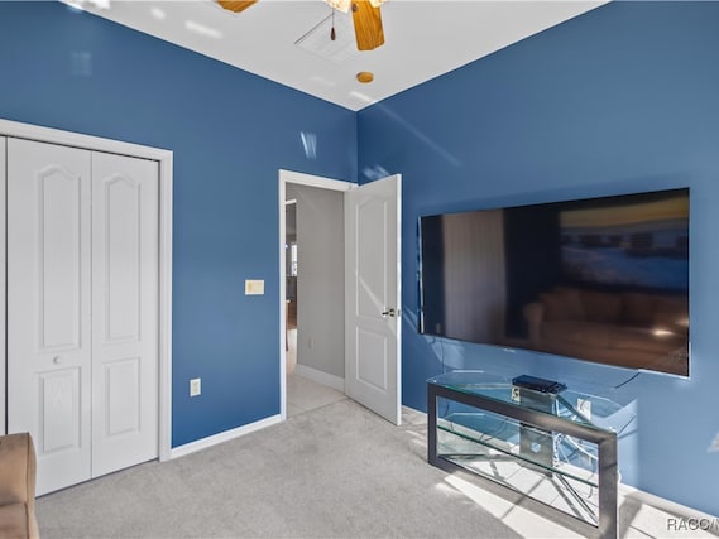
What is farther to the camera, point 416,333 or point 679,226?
point 416,333

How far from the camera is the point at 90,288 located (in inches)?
96.5

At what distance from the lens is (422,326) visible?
3209mm

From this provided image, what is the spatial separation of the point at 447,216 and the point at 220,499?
236cm

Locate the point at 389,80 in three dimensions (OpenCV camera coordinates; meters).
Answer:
(0.25, -1.56, 3.32)

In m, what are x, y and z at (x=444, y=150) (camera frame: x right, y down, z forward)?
(0.68, -0.96, 3.24)

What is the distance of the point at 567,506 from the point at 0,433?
3.11 m

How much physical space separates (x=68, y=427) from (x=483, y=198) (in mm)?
3096

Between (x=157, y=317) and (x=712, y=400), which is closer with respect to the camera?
(x=712, y=400)

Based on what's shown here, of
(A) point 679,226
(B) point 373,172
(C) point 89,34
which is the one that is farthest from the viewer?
(B) point 373,172

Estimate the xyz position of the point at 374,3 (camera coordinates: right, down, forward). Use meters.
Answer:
(0.07, -1.26, 1.90)

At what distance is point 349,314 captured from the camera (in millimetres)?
3835

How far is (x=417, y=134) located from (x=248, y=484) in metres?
2.89

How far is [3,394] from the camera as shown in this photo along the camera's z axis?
217 cm

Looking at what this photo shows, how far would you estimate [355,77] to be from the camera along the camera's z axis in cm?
327

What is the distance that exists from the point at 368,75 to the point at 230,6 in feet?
4.51

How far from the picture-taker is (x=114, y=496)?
229cm

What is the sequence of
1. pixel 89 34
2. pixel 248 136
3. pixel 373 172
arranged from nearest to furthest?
pixel 89 34, pixel 248 136, pixel 373 172

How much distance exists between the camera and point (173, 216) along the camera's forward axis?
2.77 m

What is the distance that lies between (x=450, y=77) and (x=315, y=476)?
3.06 metres

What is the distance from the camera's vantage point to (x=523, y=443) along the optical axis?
2.41 meters

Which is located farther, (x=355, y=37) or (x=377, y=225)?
(x=377, y=225)

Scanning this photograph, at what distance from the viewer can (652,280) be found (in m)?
2.10
